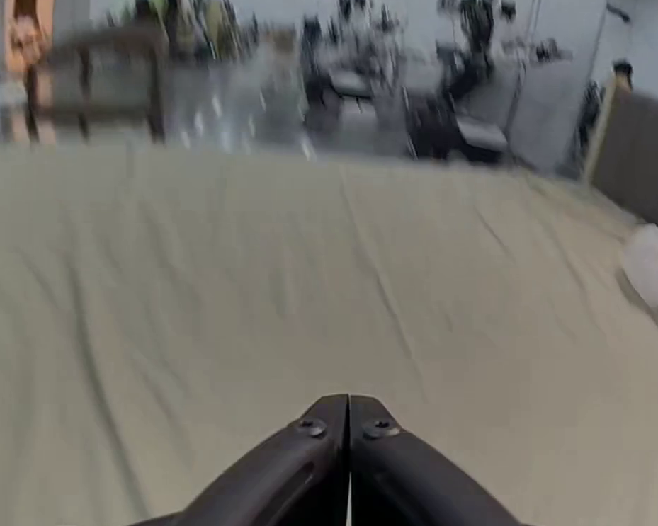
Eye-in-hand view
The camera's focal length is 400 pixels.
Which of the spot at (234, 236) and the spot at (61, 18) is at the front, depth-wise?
spot at (234, 236)
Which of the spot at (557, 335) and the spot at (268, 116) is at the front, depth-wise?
spot at (557, 335)
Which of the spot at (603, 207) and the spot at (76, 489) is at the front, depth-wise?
spot at (76, 489)
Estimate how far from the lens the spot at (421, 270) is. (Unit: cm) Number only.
58.3
